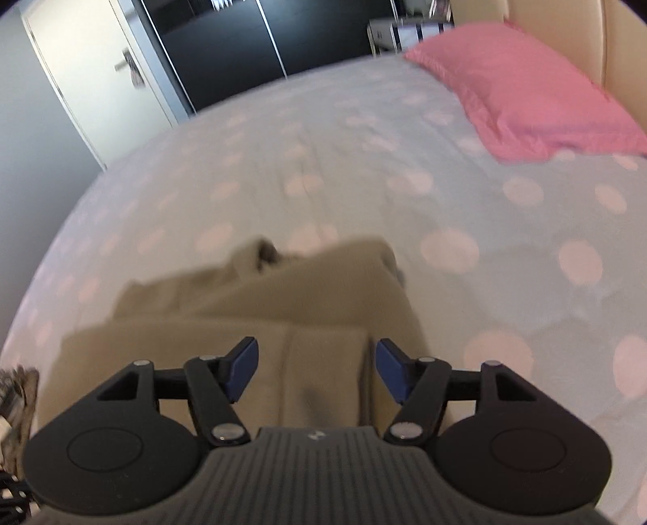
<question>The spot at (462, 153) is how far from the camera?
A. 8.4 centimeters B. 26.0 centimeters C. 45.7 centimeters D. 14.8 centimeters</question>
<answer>C. 45.7 centimeters</answer>
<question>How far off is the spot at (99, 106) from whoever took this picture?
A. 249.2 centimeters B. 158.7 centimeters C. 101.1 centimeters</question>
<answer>B. 158.7 centimeters</answer>
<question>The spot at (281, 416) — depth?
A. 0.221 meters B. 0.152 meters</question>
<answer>A. 0.221 meters</answer>
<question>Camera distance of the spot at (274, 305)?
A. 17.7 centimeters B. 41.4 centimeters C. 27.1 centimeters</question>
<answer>C. 27.1 centimeters</answer>
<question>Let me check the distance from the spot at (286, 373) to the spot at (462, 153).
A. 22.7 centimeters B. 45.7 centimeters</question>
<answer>B. 45.7 centimeters</answer>
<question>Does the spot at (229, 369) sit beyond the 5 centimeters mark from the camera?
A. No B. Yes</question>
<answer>B. Yes</answer>
